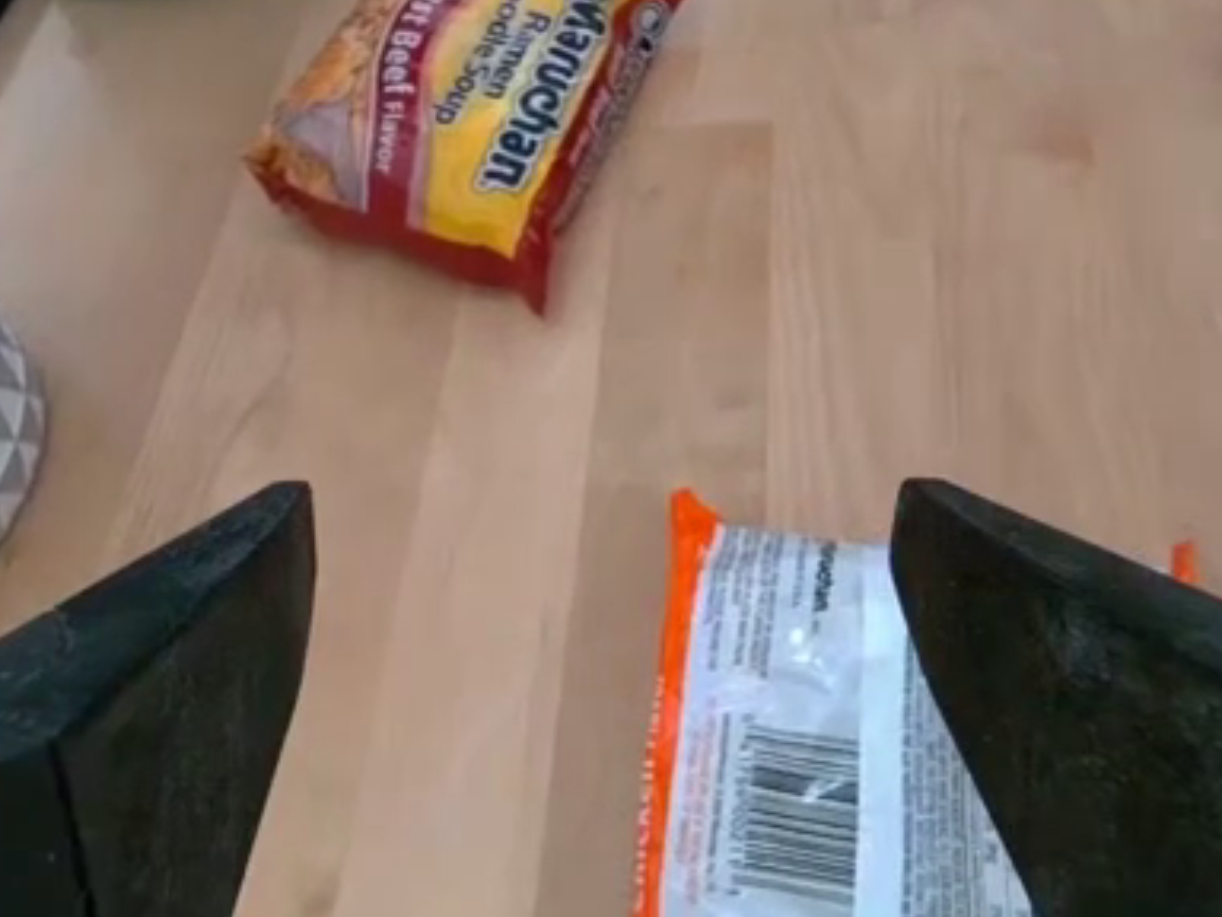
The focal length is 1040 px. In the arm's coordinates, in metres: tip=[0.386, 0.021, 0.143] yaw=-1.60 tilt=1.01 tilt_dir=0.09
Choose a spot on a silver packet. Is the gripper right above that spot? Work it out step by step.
Silver packet: at (816, 740)
Going straight down, the gripper lands at: (691, 818)
Error right in the picture ~ 0.026 m
Error up in the picture ~ 0.012 m
Picture right, in the arm's axes = (cos(yaw), sin(yaw)) = (cos(-1.60), sin(-1.60)) = (-0.029, -1.000)
Picture up, in the arm's axes = (-sin(yaw), cos(yaw)) = (1.000, -0.029)
Move = error right * picture right + error up * picture up = 0.026 * (-0.029, -1.000) + 0.012 * (1.000, -0.029) = (0.011, -0.026) m
Target = tip + move = (0.386, 0.021) + (0.011, -0.026) = (0.397, -0.005) m
Distance to move = sqrt(0.011**2 + (-0.026)**2) = 0.028 m
Lined up (within 0.02 m)? 0.028 >= 0.02, so no
